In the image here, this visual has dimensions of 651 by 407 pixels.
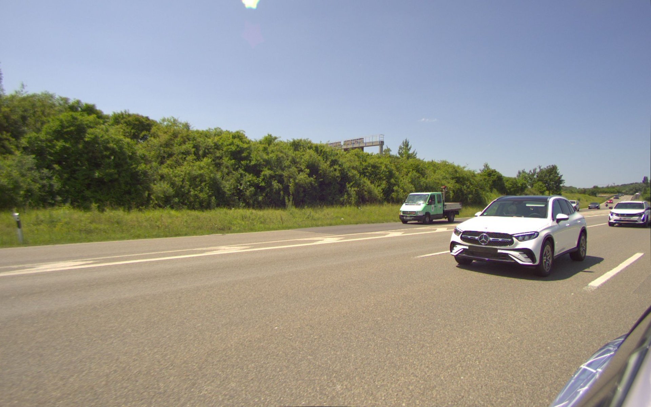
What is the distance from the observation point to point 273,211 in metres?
22.8

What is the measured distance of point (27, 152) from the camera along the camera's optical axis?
18006 millimetres

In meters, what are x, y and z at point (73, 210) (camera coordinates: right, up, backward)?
(-11.98, -0.50, -16.30)

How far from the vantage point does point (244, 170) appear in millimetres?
24992

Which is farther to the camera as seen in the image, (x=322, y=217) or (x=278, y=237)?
(x=322, y=217)

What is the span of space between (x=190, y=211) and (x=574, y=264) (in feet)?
57.7

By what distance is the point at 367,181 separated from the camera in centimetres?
3147

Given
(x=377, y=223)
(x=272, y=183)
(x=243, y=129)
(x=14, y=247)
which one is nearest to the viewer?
(x=14, y=247)

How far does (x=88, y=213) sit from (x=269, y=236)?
9060 mm

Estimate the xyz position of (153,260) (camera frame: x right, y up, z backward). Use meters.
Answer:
(-4.03, -1.41, -8.08)

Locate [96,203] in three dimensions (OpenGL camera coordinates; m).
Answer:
(-11.83, -0.21, -17.70)

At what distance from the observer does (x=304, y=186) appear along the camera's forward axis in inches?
1072

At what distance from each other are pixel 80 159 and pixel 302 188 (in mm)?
14859

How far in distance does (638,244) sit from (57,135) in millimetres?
25868

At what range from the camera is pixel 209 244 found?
1125cm

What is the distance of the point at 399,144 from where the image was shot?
4760cm

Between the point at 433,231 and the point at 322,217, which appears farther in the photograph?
the point at 322,217

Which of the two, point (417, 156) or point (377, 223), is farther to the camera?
point (417, 156)

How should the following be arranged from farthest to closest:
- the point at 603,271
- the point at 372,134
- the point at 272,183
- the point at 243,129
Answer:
1. the point at 372,134
2. the point at 243,129
3. the point at 272,183
4. the point at 603,271

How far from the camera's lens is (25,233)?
11803 mm

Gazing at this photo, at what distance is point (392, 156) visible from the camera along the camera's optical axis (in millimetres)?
42737

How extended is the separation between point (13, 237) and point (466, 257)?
1468 centimetres

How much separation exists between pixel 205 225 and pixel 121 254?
870cm
